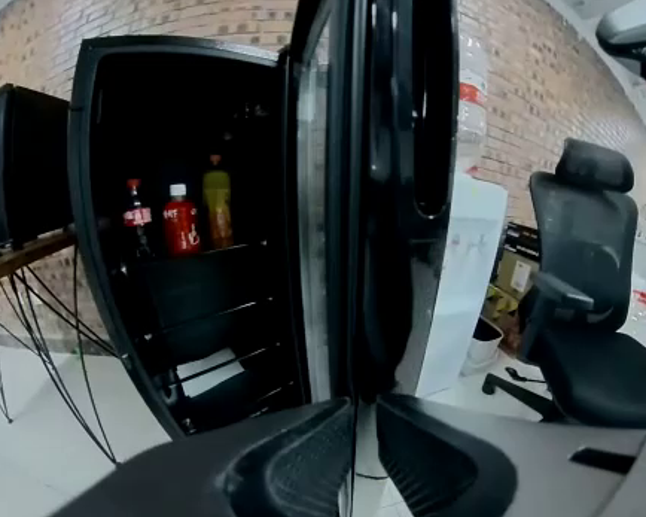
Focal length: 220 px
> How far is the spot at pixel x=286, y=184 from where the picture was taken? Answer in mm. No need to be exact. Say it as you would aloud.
three hundred seventy-nine millimetres
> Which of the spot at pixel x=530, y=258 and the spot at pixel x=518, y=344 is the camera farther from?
the spot at pixel x=530, y=258
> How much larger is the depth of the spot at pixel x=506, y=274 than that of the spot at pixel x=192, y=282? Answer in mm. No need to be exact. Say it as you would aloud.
five hundred sixty-four millimetres
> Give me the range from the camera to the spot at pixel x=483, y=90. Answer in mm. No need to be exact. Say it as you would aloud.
four hundred eighty-two millimetres
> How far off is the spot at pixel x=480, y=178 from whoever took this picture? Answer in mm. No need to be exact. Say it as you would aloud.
nine hundred ninety-three millimetres
